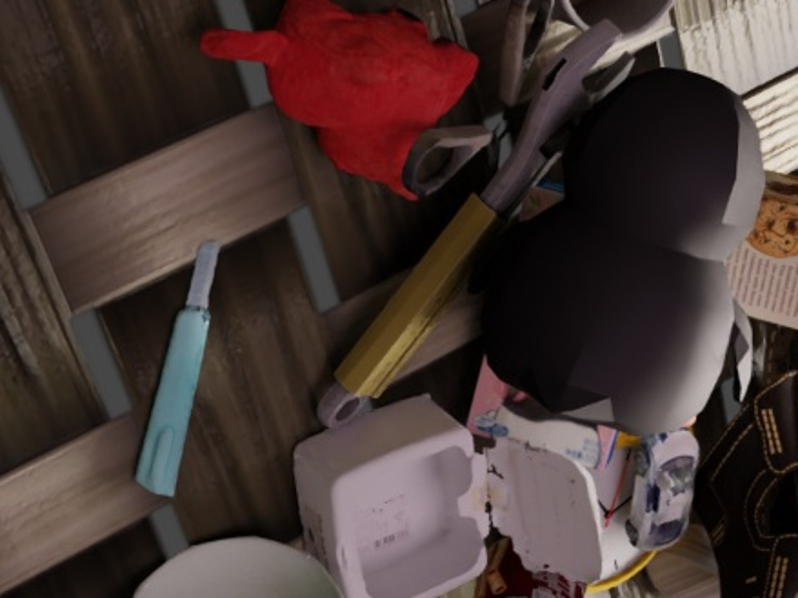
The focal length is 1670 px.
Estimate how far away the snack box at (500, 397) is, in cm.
96.5
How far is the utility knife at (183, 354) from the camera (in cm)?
86.9
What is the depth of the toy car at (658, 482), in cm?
102.1
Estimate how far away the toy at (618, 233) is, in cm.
86.0
